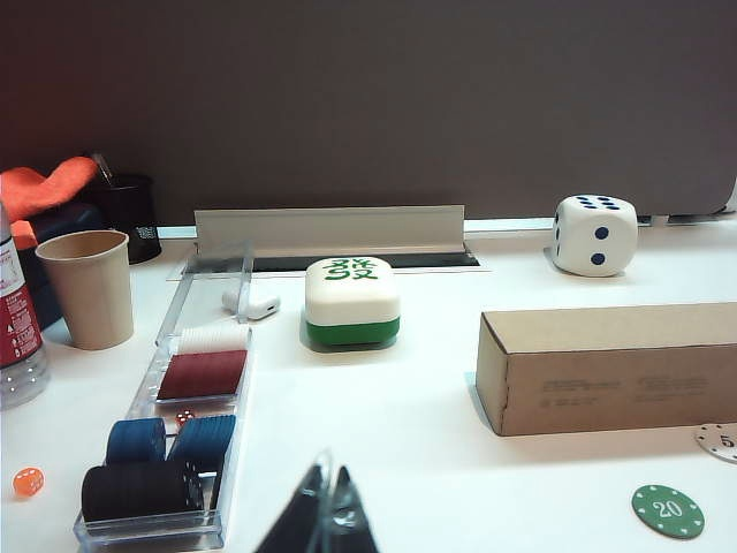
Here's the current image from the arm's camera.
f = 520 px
Check which of point <661, 349> and point <443, 57> is farther from the camera.
point <443, 57>
Give me the range from the camera to point <280, 188>.
approximately 72.0cm
is point <249, 308> behind point <356, 31> depth-wise
True or false?
false
What's the range from the camera to point <83, 69>?
approximately 63.4cm
Any idea how far point <83, 69> is from point <356, 31>?
approximately 33.3cm
how far away is point <472, 353> from the camera in this shot
approximately 46.9cm
